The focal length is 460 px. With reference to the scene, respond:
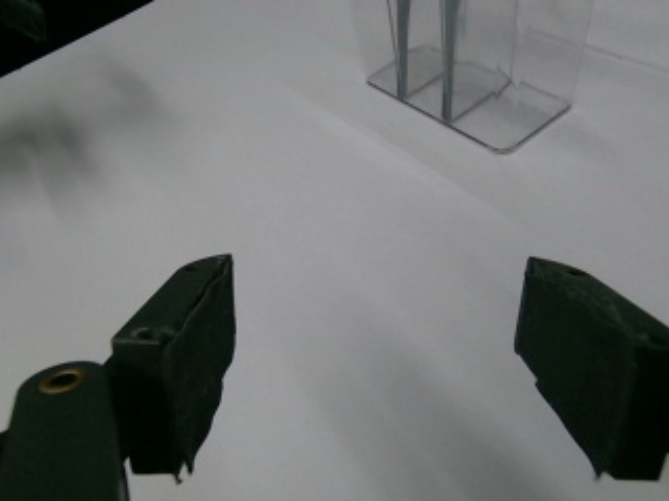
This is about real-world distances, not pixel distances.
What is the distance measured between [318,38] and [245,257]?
0.229m

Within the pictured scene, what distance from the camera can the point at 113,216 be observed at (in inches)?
11.63

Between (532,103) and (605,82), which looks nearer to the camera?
(532,103)

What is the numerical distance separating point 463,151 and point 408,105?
5.9 cm

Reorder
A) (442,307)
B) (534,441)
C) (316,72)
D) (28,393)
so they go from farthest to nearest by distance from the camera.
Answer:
1. (316,72)
2. (442,307)
3. (534,441)
4. (28,393)

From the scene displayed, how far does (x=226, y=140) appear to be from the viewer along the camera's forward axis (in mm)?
318

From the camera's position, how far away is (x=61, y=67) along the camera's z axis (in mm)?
463

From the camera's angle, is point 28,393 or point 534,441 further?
point 534,441

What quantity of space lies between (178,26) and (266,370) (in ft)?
1.357

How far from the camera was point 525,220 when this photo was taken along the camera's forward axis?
218 mm

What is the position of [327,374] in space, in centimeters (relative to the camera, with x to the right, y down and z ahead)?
(-0.3, 5.3, 19.3)

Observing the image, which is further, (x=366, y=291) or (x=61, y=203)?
(x=61, y=203)

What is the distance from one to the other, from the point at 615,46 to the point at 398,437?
276 millimetres

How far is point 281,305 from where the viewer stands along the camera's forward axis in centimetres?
22.1

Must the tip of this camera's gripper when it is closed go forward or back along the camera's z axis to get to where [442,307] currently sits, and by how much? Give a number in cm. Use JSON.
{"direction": "forward", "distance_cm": 8.7}

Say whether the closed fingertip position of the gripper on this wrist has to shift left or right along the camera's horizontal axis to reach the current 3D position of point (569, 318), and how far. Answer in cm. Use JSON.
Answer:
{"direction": "right", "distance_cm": 3.3}

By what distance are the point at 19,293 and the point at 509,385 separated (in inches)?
10.79

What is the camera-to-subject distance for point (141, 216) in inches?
11.38

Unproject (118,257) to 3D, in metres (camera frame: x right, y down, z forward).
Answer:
(-0.129, 0.004, 0.270)

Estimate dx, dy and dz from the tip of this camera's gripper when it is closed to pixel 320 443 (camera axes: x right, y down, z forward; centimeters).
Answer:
(-1.4, 6.9, 6.4)

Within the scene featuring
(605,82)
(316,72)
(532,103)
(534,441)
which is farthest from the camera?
(316,72)

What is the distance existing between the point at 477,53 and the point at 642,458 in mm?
196

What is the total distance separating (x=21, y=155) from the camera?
372mm

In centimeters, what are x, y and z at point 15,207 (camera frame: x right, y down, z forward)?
(-23.2, -3.1, 32.7)

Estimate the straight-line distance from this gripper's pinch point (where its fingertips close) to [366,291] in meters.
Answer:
0.103

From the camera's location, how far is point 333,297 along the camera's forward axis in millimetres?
216

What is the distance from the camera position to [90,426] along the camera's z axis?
55 millimetres
